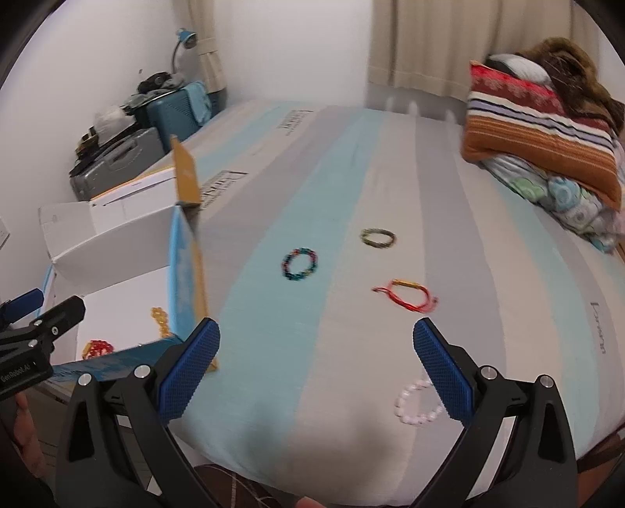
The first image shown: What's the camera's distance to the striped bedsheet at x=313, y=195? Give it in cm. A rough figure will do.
55
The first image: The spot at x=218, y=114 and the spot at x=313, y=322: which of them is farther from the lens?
spot at x=218, y=114
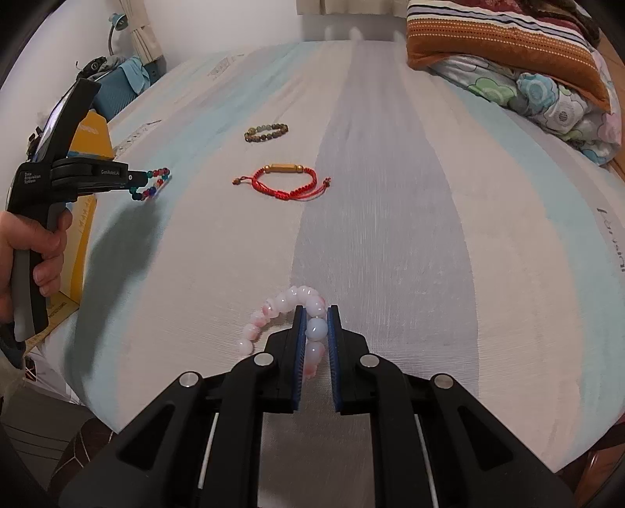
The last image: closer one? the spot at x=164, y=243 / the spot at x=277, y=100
spot at x=164, y=243
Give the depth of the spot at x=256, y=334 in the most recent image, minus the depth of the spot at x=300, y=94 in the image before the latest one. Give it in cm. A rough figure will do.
-91
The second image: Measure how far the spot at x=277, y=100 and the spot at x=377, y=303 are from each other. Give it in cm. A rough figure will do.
44
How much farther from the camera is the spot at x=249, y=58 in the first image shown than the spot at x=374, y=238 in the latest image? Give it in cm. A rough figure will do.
74
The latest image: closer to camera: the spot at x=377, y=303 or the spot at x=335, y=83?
spot at x=377, y=303
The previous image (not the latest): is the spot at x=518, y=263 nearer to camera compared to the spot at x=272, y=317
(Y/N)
N
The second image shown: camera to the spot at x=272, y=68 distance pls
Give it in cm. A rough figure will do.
59
